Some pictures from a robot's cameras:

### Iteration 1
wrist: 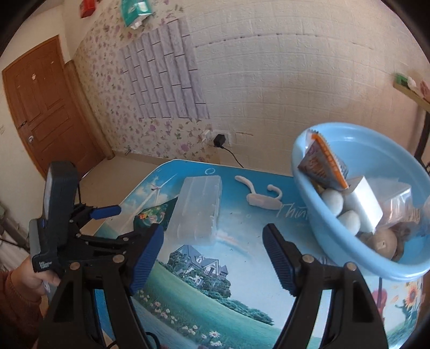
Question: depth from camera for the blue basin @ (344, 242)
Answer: 79 mm

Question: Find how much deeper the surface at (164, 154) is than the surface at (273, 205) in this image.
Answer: 1072 mm


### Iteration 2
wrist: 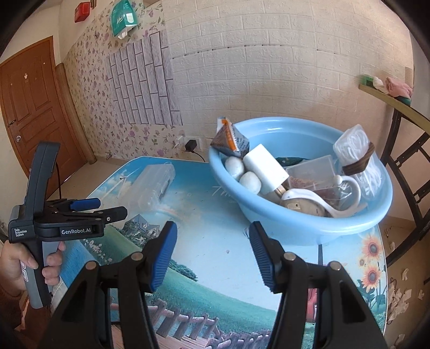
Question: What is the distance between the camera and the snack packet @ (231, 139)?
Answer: 162 mm

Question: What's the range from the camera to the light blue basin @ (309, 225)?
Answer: 97 mm

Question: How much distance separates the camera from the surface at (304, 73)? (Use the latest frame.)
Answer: 475 mm

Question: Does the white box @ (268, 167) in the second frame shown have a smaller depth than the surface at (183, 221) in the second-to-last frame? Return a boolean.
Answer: True

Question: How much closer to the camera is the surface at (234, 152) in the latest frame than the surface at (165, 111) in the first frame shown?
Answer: 804 mm

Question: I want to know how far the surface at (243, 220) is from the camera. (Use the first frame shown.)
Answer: 223 mm

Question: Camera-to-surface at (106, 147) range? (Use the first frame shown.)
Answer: 1738 mm

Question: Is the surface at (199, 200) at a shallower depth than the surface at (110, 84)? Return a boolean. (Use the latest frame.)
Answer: True

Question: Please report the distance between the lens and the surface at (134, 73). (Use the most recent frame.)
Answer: 792 mm

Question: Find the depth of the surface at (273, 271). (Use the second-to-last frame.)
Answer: 158 mm

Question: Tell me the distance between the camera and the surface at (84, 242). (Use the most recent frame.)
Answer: 204 mm

